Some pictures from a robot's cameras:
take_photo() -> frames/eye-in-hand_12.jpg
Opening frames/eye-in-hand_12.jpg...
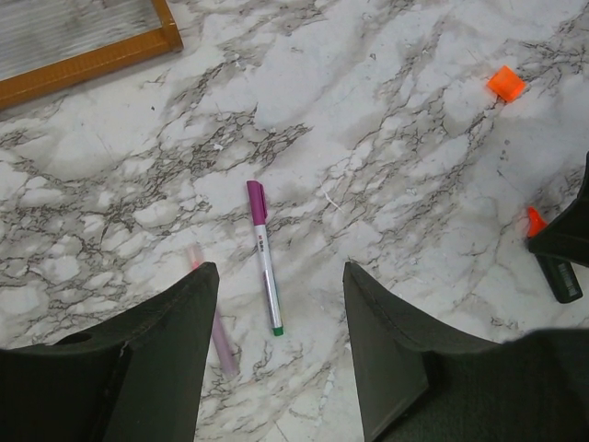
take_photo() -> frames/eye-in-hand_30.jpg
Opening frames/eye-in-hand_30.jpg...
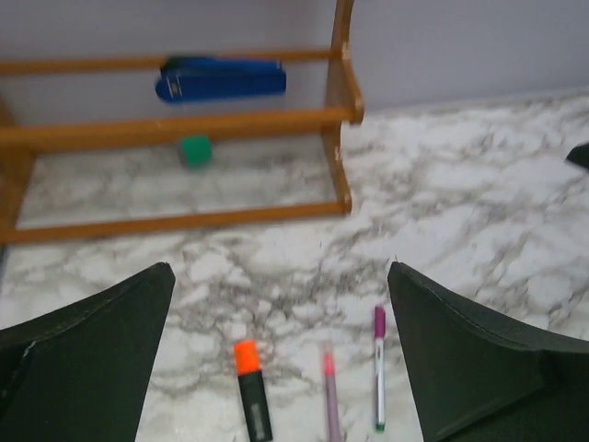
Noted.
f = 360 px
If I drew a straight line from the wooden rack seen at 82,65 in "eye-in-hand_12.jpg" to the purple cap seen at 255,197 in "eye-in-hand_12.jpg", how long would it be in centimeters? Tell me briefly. Approximately 19.0 centimetres.
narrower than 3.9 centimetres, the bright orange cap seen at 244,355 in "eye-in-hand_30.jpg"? Yes
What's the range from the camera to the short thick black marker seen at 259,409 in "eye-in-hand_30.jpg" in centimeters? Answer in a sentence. The camera is 38.5 centimetres from the short thick black marker seen at 259,409 in "eye-in-hand_30.jpg".
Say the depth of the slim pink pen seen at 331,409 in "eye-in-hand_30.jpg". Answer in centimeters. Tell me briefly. Looks like 39.3 centimetres.
